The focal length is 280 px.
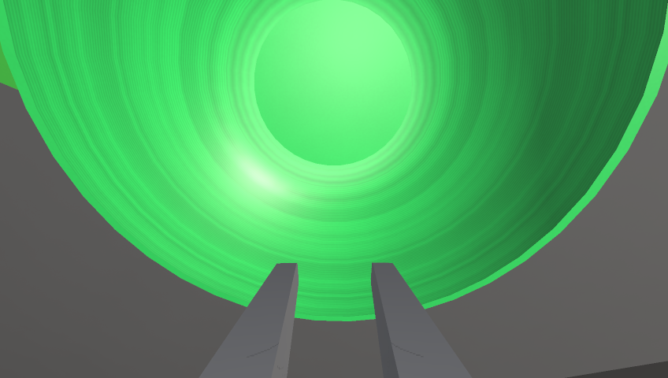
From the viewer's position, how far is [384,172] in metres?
0.130

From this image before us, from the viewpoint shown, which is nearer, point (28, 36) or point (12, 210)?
point (28, 36)

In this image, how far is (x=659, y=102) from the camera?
0.115 m

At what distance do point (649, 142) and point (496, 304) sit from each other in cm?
11.6

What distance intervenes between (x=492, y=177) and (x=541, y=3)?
0.054 metres

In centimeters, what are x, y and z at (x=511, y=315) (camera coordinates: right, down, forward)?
(11.8, 8.4, 18.3)

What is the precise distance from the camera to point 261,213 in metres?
0.128

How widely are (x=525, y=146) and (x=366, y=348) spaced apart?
18.3 centimetres

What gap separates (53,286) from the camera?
0.192 meters

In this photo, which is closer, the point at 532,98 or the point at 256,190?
the point at 532,98

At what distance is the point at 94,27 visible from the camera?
3.11 inches

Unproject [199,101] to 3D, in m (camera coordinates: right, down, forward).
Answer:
(-0.054, -0.035, 0.111)

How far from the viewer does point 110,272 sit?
0.182 metres

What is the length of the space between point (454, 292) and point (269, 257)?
76 mm

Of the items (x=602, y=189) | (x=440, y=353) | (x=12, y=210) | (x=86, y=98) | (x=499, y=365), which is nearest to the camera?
(x=440, y=353)

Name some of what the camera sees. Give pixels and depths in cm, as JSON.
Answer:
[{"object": "bowl", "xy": [337, 131], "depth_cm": 12.3}]

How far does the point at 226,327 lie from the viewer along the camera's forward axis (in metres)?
0.206

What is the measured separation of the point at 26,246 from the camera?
0.174m
